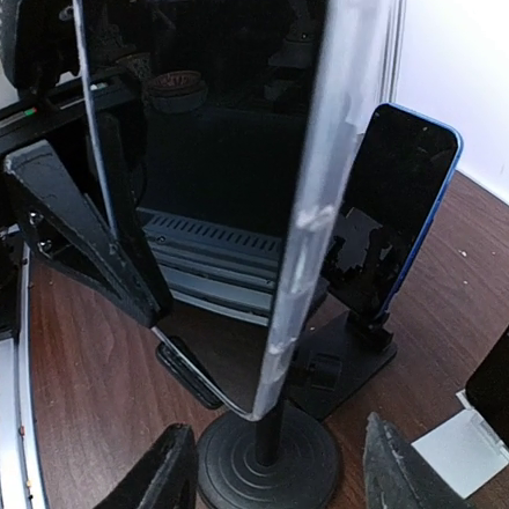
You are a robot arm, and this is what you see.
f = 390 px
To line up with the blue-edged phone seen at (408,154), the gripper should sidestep right.
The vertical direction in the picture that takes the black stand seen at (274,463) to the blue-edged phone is up.
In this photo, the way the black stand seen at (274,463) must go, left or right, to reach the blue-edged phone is right.
